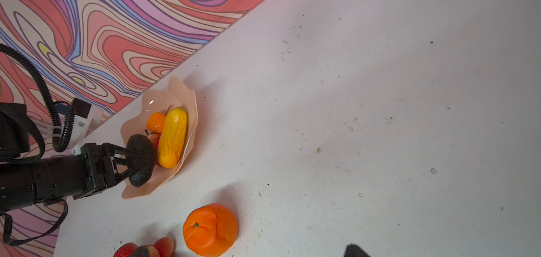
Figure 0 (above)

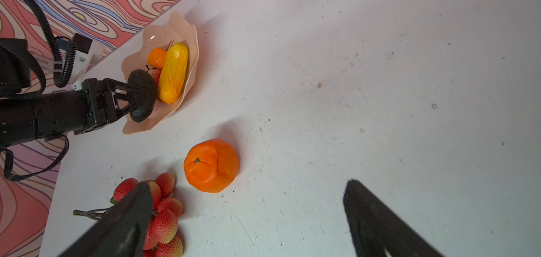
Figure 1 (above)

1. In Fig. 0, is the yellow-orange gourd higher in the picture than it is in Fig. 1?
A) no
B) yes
A)
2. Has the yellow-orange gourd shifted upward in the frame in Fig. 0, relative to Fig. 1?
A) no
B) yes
A)
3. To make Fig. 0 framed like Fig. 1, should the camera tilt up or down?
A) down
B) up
A)
